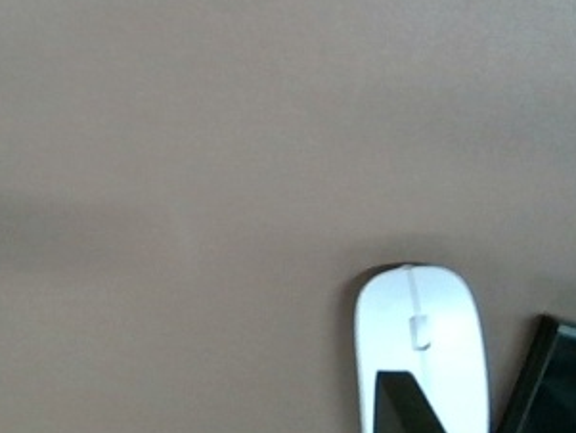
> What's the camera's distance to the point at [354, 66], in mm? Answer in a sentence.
Seen from the camera, the point at [354, 66] lies at a depth of 335 mm.
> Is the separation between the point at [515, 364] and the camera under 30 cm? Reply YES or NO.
NO.
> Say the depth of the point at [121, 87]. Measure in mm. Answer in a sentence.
Along the camera's viewing axis, the point at [121, 87] is 326 mm out.
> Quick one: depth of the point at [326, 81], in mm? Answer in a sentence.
In this image, the depth of the point at [326, 81] is roughly 335 mm.
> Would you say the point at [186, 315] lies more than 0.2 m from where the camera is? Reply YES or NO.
YES.
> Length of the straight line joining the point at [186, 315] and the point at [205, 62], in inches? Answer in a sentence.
The point at [205, 62] lies at a distance from the point at [186, 315] of about 4.7 in.
